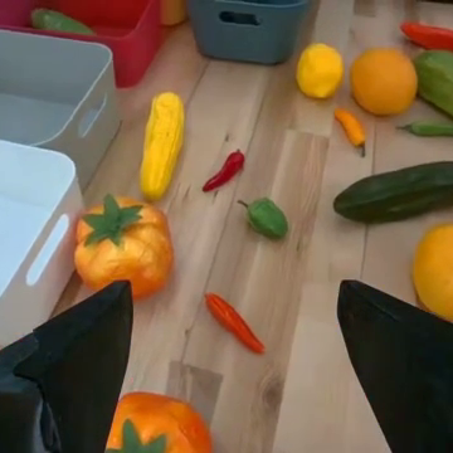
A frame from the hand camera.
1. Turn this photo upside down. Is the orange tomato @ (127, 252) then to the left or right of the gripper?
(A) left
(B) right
B
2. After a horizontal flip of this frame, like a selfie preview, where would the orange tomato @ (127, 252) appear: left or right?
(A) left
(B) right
B
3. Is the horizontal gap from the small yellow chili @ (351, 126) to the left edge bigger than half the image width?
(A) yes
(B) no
A
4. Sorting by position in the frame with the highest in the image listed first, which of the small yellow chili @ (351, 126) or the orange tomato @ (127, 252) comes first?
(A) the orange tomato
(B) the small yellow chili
B
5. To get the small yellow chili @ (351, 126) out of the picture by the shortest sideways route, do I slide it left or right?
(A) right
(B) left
A
